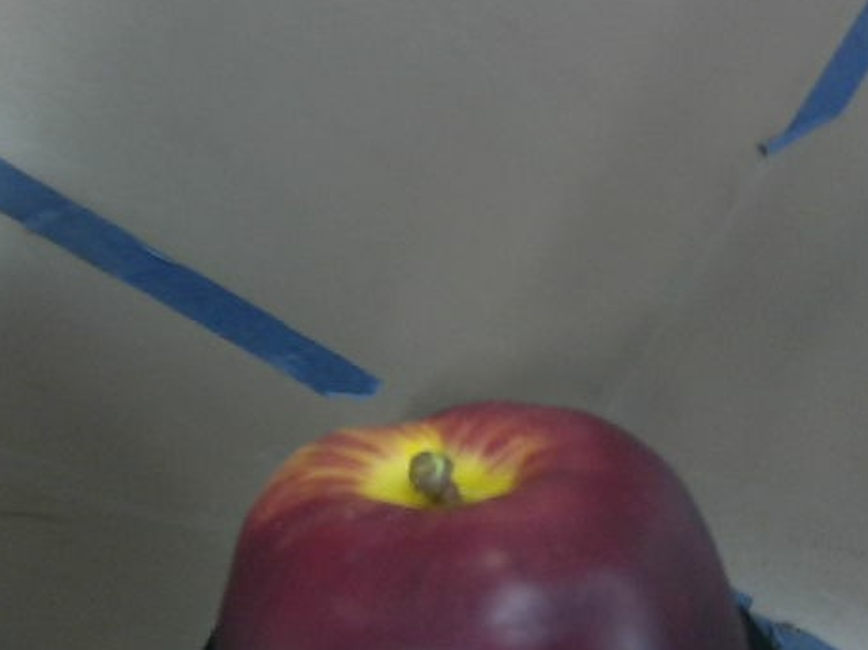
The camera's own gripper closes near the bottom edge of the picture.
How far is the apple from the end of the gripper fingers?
1.3 inches

